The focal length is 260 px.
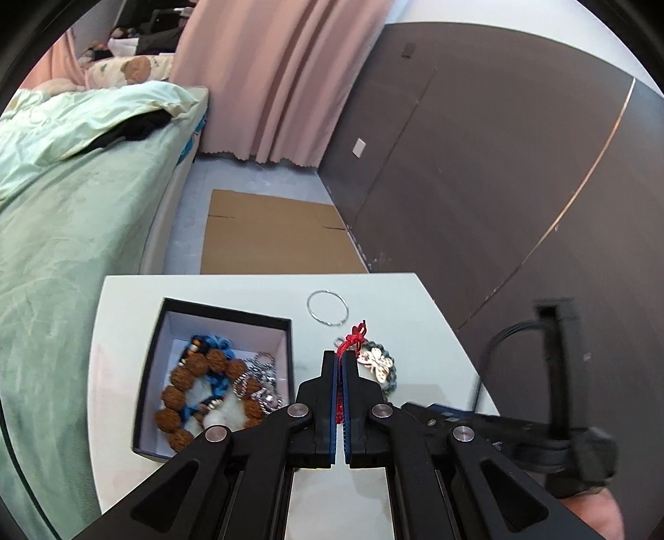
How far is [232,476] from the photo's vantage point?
0.178 feet

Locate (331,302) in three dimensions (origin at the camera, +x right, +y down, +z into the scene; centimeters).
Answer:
(-0.1, 3.9, 31.0)

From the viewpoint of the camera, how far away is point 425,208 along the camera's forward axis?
2.810 ft

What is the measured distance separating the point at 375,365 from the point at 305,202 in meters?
1.228

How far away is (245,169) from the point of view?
1451 millimetres

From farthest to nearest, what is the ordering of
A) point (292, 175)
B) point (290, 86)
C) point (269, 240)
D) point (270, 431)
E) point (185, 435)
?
point (292, 175) > point (290, 86) > point (269, 240) > point (185, 435) > point (270, 431)

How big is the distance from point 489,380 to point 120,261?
83.4 centimetres

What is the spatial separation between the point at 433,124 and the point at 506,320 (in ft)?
2.355

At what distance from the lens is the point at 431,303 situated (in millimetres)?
376

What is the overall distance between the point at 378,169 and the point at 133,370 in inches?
45.38

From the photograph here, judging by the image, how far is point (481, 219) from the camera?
65.4cm

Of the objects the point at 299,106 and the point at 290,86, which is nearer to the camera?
the point at 290,86

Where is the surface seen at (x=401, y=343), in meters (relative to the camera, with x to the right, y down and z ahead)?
(0.084, 0.087, 0.301)

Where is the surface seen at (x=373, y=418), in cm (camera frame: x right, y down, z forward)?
(1.3, 4.5, 7.1)

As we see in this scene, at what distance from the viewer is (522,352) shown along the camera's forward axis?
0.502 metres

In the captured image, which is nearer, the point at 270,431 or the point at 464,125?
the point at 270,431

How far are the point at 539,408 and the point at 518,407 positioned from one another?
2.56 inches

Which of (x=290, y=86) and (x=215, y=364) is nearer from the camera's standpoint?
(x=215, y=364)

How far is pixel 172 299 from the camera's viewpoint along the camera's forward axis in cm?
16.8

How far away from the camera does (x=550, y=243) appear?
464mm

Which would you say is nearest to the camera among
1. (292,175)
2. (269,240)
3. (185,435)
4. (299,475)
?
(185,435)

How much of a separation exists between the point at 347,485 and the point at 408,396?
0.118 m

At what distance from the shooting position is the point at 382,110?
109.1 centimetres
